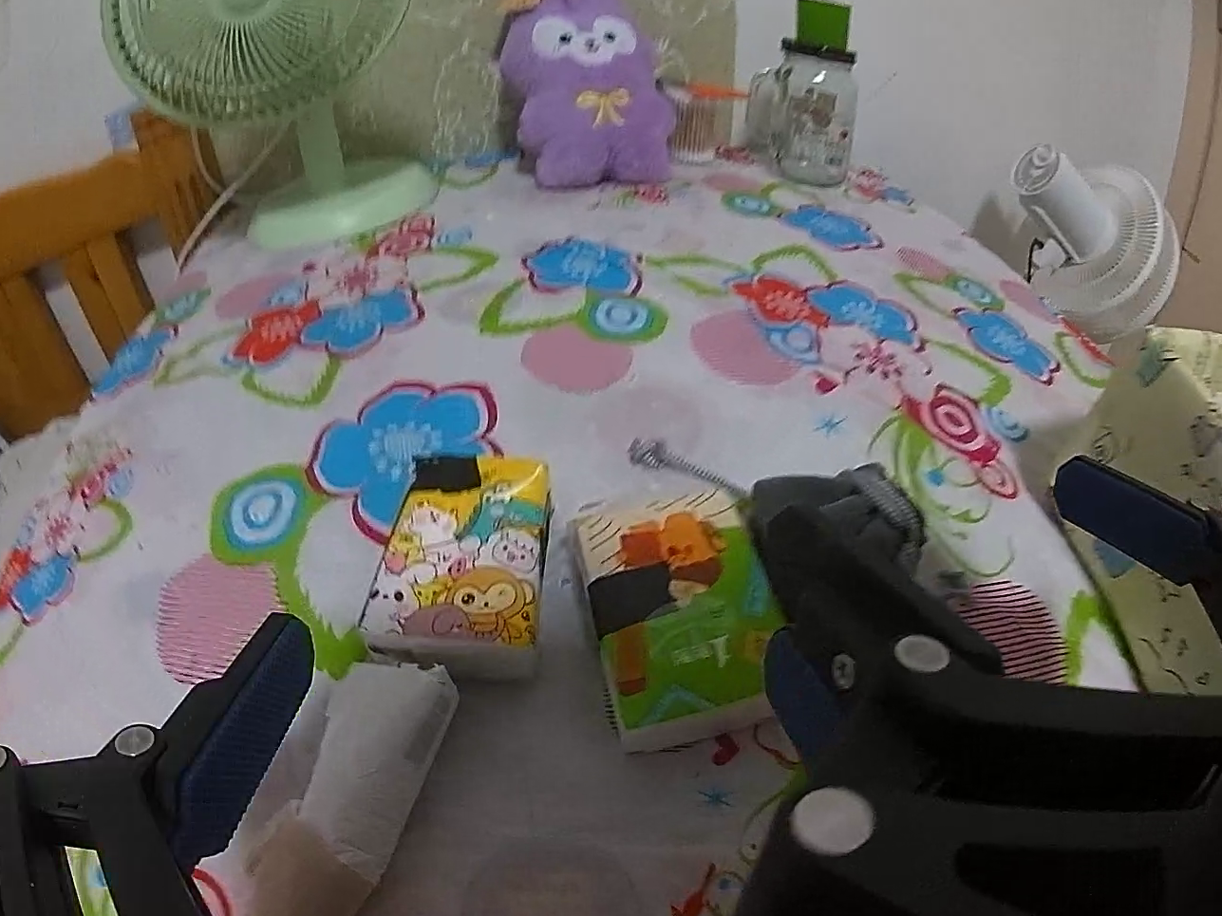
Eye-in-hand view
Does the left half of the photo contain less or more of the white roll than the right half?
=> More.
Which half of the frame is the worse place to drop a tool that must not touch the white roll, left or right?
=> Left.
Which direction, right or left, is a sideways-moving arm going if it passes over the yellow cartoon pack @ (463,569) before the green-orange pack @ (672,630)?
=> Right.
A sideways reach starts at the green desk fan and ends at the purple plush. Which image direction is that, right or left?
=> Right.
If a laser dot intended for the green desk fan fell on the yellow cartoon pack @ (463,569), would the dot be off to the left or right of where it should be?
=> Right.
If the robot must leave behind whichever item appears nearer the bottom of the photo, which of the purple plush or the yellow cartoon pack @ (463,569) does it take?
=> The purple plush.
